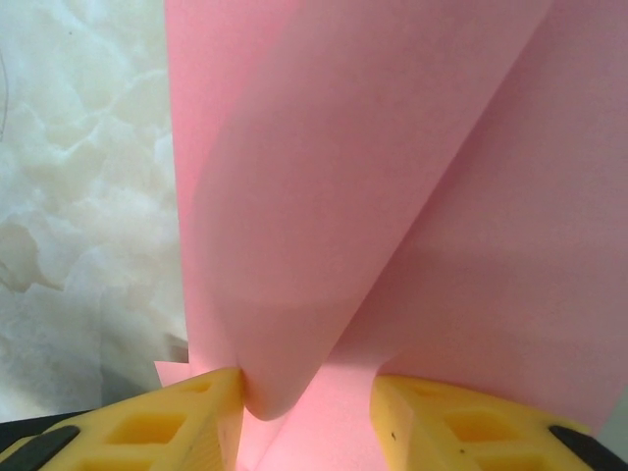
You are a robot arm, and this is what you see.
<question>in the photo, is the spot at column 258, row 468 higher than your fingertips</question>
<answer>No.</answer>
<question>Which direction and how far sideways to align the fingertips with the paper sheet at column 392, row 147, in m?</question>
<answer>Something like 0.012 m right.</answer>
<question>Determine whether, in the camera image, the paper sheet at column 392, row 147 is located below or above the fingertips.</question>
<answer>In the camera image, the paper sheet at column 392, row 147 is above the fingertips.</answer>
